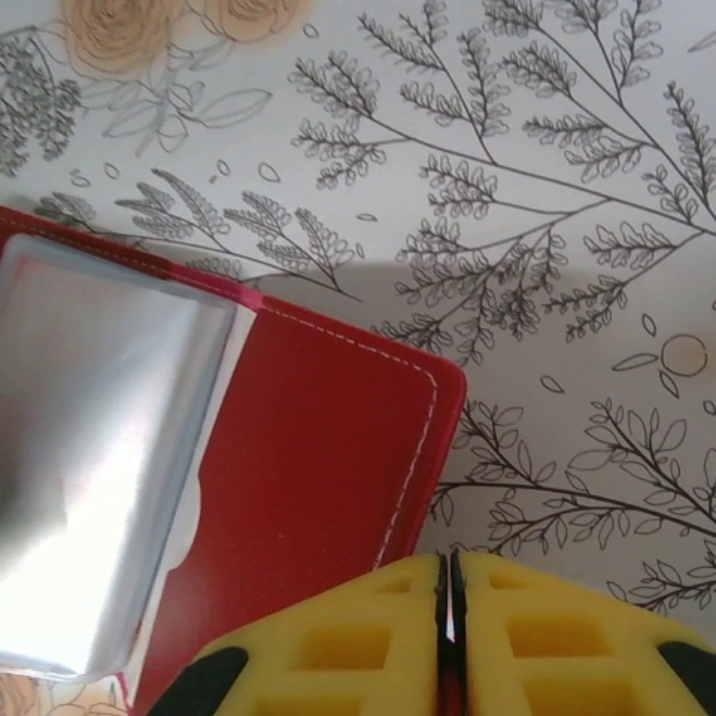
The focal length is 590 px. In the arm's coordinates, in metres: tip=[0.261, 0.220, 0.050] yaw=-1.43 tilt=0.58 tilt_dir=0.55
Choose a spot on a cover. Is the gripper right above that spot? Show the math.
Cover: pixel (319, 478)
Where the gripper would land: (489, 533)
Offset right in the picture: about -0.037 m
Offset up in the picture: about 0.012 m
Picture right, in the arm's axes = (cos(yaw), sin(yaw)) = (cos(-1.43), sin(-1.43)) = (0.140, -0.990)
Picture up, in the arm's axes = (-sin(yaw), cos(yaw)) = (0.990, 0.140)
Move = offset right * picture right + offset up * picture up = -0.037 * (0.140, -0.990) + 0.012 * (0.990, 0.140) = (0.007, 0.038) m
Target = tip + move = (0.261, 0.220) + (0.007, 0.038) = (0.268, 0.258) m
Distance to move = sqrt(0.007^2 + 0.038^2) = 0.039 m
Lined up (within 0.02 m)? 0.039 >= 0.02, so no
